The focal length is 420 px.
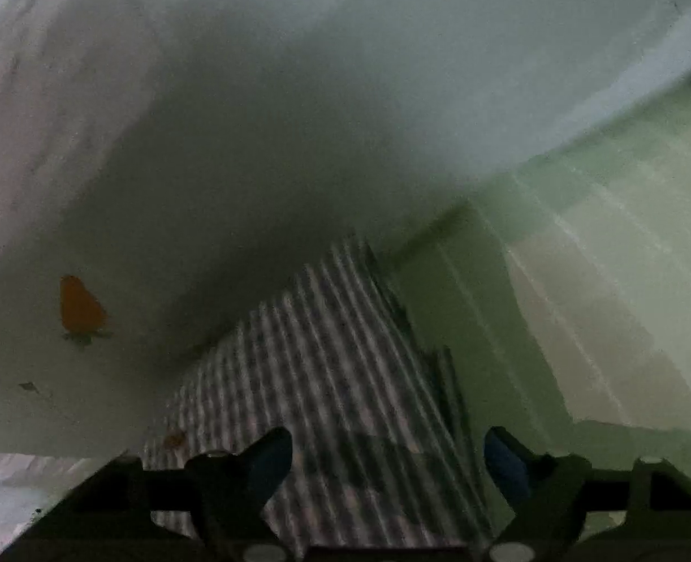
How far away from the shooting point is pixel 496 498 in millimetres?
155

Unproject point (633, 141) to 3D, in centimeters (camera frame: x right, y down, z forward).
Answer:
(21.1, -11.2, 24.9)

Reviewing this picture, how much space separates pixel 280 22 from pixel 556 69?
165 millimetres

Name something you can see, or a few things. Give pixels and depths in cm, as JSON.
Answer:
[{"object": "bare sheet", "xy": [666, 277], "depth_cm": 18.3}]

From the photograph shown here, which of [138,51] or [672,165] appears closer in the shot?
[138,51]

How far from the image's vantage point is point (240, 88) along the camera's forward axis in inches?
6.40

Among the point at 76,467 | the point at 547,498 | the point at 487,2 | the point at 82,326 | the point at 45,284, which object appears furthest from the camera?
the point at 76,467

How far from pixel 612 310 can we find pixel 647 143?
5.95 inches

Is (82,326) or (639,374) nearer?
(639,374)

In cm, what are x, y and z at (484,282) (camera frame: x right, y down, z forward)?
(8.9, 0.0, 25.8)

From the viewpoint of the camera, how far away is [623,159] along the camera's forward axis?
246mm

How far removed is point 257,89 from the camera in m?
0.166

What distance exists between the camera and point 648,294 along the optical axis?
185 millimetres

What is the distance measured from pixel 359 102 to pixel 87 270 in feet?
0.556

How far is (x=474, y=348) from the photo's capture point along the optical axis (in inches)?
9.21

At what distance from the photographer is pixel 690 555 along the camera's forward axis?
1.42 inches

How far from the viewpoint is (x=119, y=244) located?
0.201 meters

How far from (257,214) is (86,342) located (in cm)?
15.2
